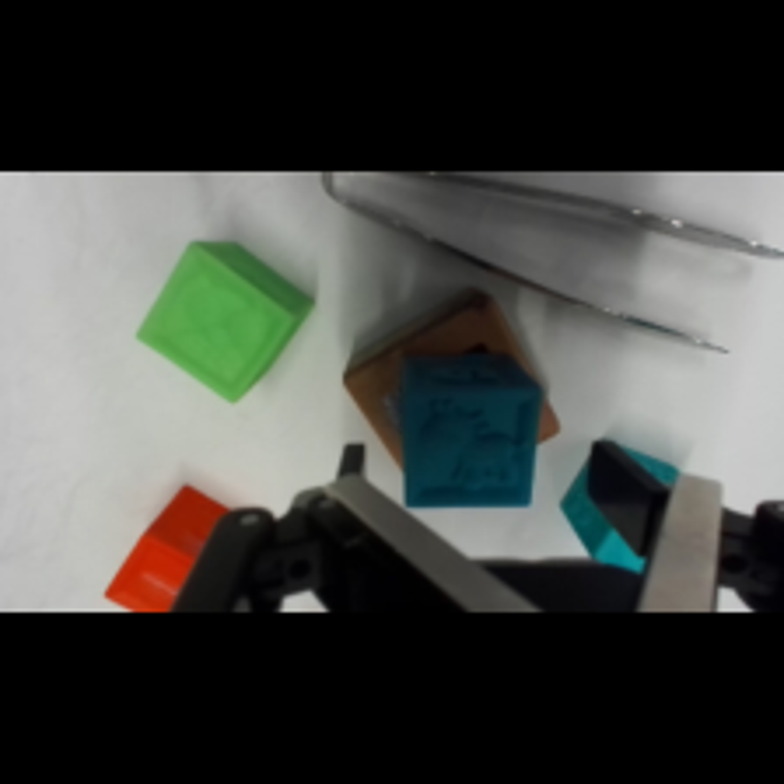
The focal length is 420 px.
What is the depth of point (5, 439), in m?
0.270
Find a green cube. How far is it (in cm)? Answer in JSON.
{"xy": [225, 316], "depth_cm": 19.5}
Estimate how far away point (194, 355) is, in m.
0.201
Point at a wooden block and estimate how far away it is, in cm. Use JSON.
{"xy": [470, 323], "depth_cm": 20.3}
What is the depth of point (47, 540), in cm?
29.4
